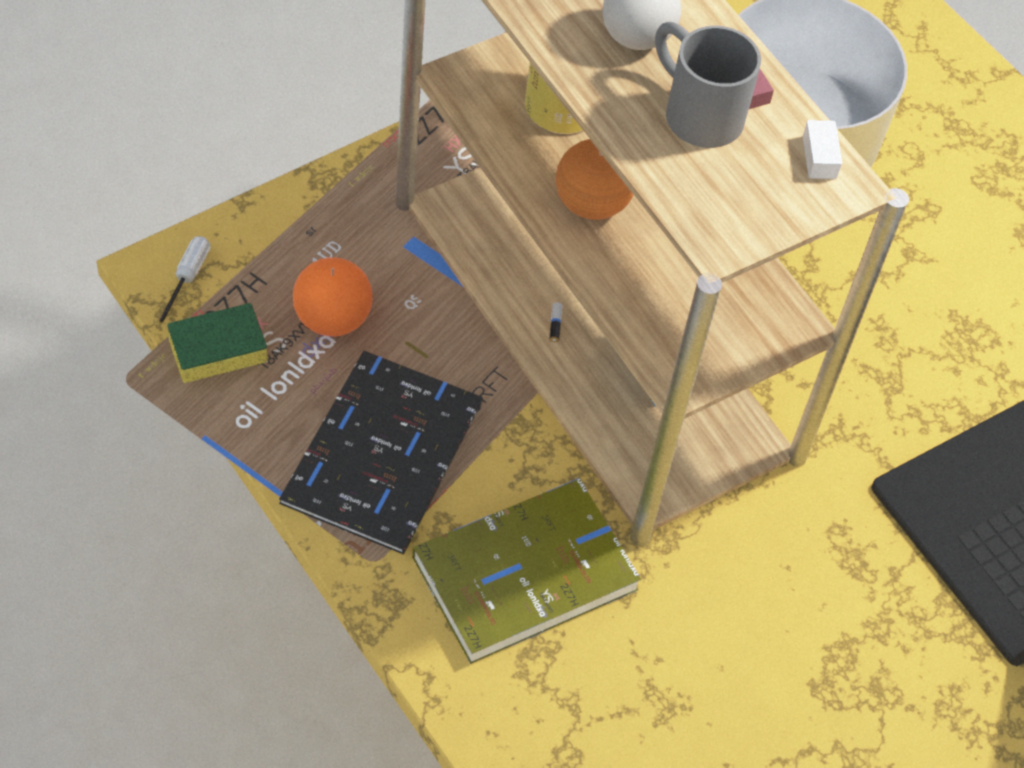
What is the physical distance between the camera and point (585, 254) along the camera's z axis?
5.868 feet

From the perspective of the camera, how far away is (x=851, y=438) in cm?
195.2

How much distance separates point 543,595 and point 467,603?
0.072 metres

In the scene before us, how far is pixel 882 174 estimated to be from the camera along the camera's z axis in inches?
84.67

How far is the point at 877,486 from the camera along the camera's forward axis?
6.261 ft

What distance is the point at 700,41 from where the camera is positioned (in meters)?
1.587

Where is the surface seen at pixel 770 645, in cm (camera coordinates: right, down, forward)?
(24.3, 24.6, 181.5)

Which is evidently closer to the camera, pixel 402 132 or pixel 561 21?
pixel 561 21

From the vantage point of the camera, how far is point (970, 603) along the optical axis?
1.844m

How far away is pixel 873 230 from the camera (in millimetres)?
1624

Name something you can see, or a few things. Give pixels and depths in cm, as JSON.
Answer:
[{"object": "screwdriver", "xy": [189, 267], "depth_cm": 198.2}, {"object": "book", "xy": [381, 452], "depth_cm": 188.8}]

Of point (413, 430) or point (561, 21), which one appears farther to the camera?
point (413, 430)

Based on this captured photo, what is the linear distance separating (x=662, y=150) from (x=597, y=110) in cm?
6.7

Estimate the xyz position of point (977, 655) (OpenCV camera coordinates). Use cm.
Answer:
(44.1, 25.7, 182.7)

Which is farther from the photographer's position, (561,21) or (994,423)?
(994,423)

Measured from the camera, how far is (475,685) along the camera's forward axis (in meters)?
1.769

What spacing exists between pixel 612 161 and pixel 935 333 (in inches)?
23.14

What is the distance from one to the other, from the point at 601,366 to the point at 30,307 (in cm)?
107.1
